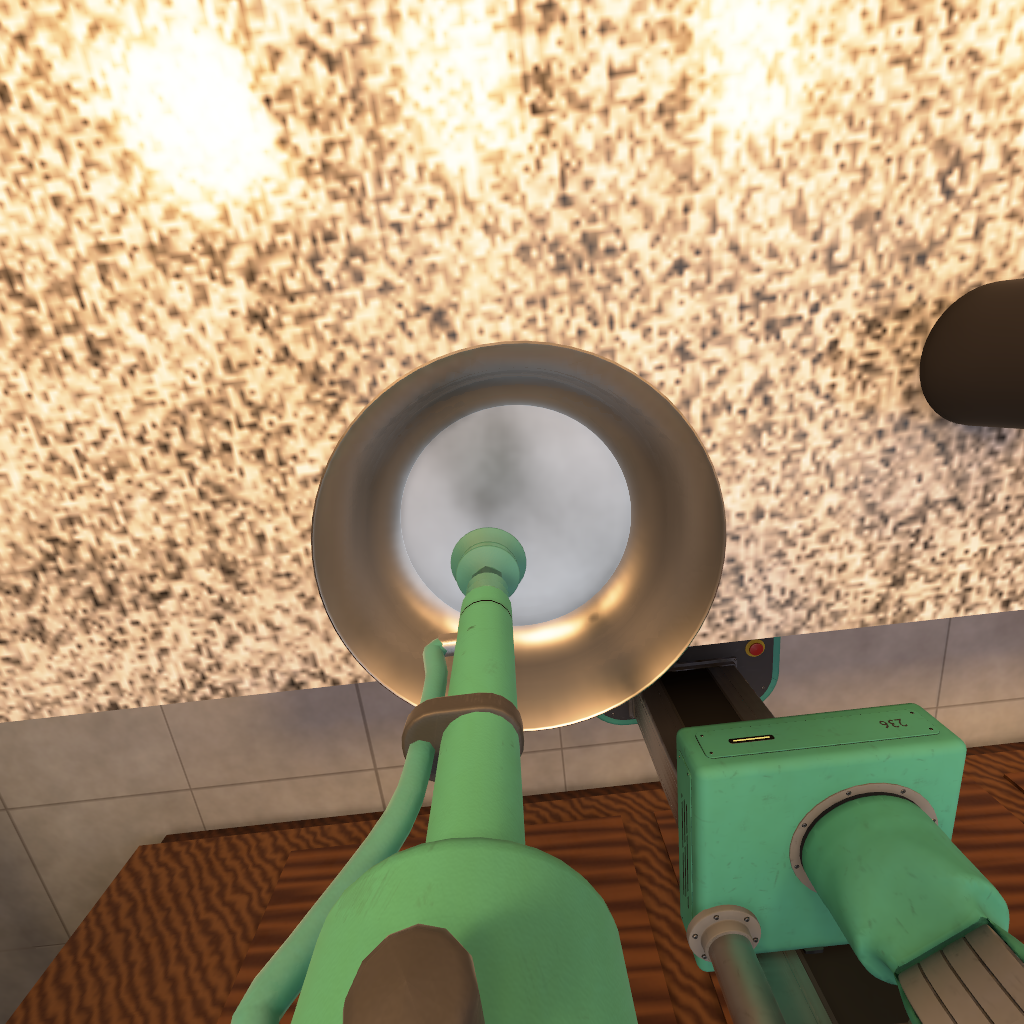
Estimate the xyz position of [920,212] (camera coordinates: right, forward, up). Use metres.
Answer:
(0.301, 0.371, 0.221)

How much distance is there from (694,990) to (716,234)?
145.7cm

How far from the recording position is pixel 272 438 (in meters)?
0.405

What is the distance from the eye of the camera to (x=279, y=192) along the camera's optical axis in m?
0.358

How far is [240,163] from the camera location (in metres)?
0.352

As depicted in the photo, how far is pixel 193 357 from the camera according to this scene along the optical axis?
387 millimetres

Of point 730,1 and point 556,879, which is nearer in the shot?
point 556,879

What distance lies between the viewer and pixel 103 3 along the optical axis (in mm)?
326

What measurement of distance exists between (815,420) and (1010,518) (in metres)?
0.206

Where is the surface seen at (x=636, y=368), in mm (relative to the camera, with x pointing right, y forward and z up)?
(98, 397, 113)

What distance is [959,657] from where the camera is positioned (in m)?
1.549

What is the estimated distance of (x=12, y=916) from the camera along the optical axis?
5.734 feet

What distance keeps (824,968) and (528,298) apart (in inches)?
33.30

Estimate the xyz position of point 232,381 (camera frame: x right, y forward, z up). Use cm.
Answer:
(-21.8, 39.2, 10.2)

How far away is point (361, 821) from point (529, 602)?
5.559ft

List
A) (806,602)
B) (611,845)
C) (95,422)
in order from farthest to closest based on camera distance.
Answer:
(611,845), (806,602), (95,422)

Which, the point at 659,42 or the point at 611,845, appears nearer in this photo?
the point at 659,42

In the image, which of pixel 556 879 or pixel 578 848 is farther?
pixel 578 848

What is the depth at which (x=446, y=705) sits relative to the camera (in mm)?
113

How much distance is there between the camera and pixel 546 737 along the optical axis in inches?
62.77

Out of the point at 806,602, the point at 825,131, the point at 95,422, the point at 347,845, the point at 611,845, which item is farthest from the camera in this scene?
the point at 347,845

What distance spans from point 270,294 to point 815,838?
2.512 ft

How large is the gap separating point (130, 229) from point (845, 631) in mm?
1811
